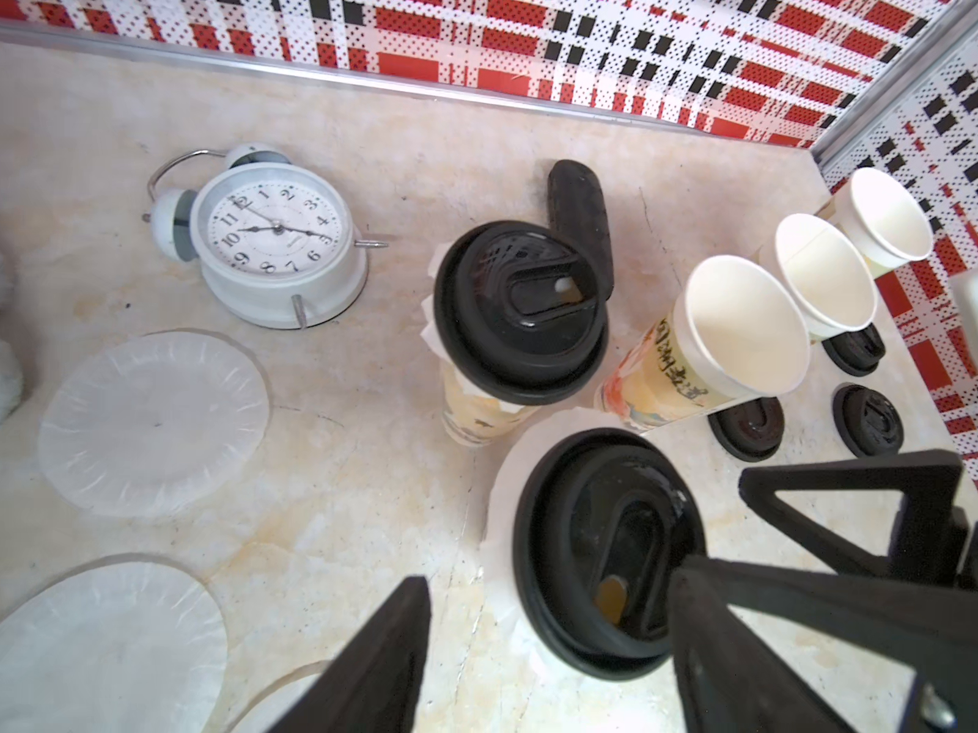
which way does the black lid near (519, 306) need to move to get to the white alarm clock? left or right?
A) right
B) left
B
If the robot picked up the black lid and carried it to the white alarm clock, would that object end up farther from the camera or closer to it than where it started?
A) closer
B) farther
B
